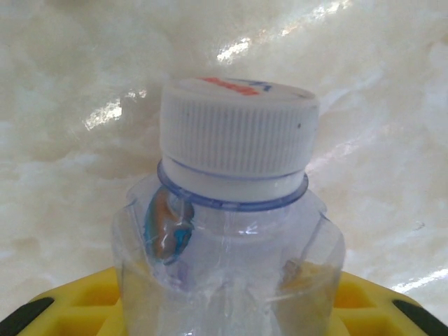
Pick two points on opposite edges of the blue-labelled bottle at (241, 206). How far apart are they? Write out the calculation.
Real size: about 10.1 cm
Edge pixels: (126, 206), (325, 206)
Apparent size = 325 - 126 = 199 px
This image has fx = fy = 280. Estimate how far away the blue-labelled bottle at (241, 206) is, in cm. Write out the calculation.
Distance from the camera = focal length * real size / apparent size = 280 * 10.1 / 199 = 14.2 cm
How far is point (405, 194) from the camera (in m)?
0.149
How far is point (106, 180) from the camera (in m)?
0.124
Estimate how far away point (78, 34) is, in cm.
10.0
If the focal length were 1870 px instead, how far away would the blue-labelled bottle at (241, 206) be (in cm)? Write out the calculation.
Distance from the camera = focal length * real size / apparent size = 1870 * 10.1 / 199 = 94.9 cm
